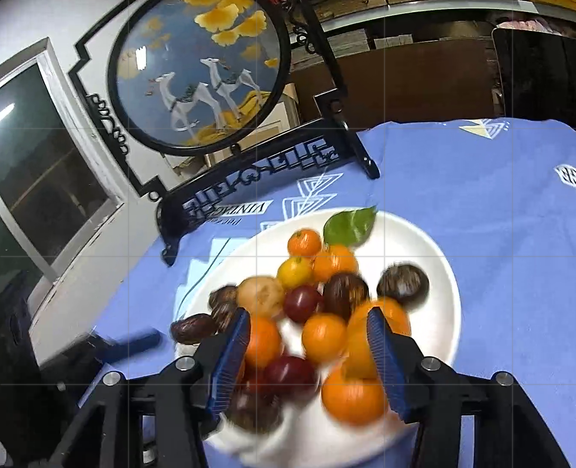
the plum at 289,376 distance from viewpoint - 16.0 cm.
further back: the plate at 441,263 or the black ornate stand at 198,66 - The black ornate stand.
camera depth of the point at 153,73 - 32.4 cm.
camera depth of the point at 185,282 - 36.7 cm.
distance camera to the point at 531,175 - 22.6 cm.
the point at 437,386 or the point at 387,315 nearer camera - The point at 437,386.
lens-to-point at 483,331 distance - 15.2 cm.
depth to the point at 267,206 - 43.7 cm.
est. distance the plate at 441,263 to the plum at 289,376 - 14.1 cm.
